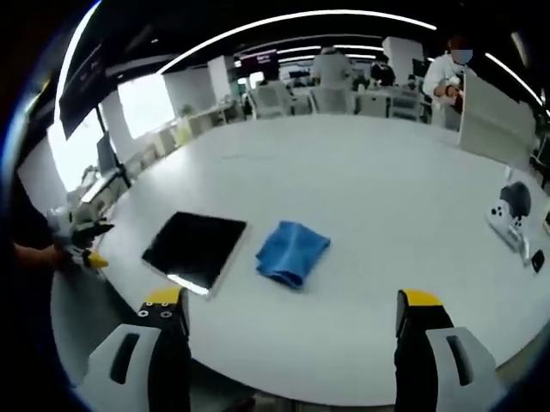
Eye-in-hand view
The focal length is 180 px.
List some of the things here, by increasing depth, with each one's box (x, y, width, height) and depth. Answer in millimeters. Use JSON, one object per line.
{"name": "blue cloth", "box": [256, 221, 74, 68], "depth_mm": 248}
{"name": "black tablet", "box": [142, 212, 105, 83], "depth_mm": 302}
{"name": "white office chair", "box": [309, 87, 47, 27], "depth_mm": 1583}
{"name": "white office chair", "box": [248, 84, 43, 34], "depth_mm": 1948}
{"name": "computer monitor", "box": [241, 50, 38, 28], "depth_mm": 2140}
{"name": "white office chair", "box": [358, 93, 30, 25], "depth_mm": 2142}
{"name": "white office chair", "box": [141, 144, 18, 26], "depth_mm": 3683}
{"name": "white office chair", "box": [155, 127, 21, 30], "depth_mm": 3696}
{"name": "computer monitor", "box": [289, 70, 21, 9], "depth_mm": 5005}

